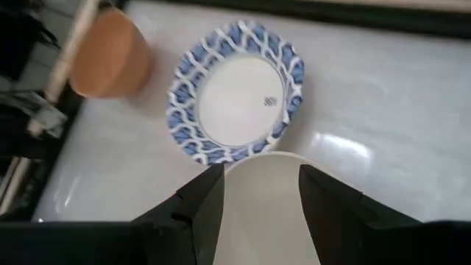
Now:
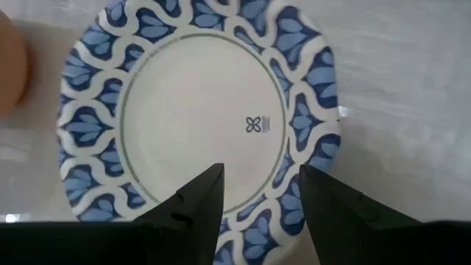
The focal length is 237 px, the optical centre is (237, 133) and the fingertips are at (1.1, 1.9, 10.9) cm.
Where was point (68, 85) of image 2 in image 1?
[179, 71]
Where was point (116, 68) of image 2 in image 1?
[203, 68]
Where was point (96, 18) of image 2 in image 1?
[200, 41]
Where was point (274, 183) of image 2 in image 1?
[273, 134]
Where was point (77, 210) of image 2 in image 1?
[173, 131]
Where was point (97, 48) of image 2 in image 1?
[197, 56]
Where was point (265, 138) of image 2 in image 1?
[273, 109]
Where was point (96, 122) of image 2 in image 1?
[187, 93]
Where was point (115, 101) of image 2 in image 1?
[199, 85]
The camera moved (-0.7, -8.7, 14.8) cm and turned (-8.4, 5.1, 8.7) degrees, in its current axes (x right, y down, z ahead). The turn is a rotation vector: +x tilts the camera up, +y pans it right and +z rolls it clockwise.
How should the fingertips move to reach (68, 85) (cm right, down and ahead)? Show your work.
Match in image 1: (179, 71)
Lens distortion: small
Corrected for the turn = (179, 71) rotated by (8.4, -5.1, -8.7) degrees = (140, 42)
Disparity in x = 140 - 68 = 72 px
Pixels from centre = 140 - 237 = -97 px
Depth = (focal length * move right - pixels from centre * move ahead) / disparity = (237 * (-0.7) - (-97) * 14.8) / 72 = (-165.9 - (-1435.6)) / 72 = 1269.7 / 72 = 17.6 cm
Right of the camera ~ -12.7 cm
Down from the camera ~ -3.6 cm
Offset = (right, down, depth) - fingertips = (-12.7, -3.6, 17.6) - (1.1, 1.9, 10.9) = (-13.8, -5.5, 6.7) cm
Between the fingers? no
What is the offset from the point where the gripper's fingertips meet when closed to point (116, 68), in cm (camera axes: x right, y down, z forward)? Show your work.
Match in image 1: (203, 68)
Lens distortion: small
Corrected for the turn = (203, 68) rotated by (8.4, -5.1, -8.7) degrees = (166, 35)
Disparity in x = 166 - 116 = 50 px
Pixels from centre = 166 - 237 = -71 px
Depth = (focal length * move right - pixels from centre * move ahead) / disparity = (237 * (-0.7) - (-71) * 14.8) / 50 = (-165.9 - (-1050.8)) / 50 = 884.9 / 50 = 17.7 cm
Right of the camera = (x - centre x) * depth / focal length = (116 - 237) * 17.7 / 237 = -9.0 cm
Down from the camera = (y - centre y) * depth / focal length = (68 - 133) * 17.7 / 237 = -4.9 cm
Offset = (right, down, depth) - fingertips = (-9.0, -4.9, 17.7) - (1.1, 1.9, 10.9) = (-10.1, -6.8, 6.8) cm
Between the fingers? no
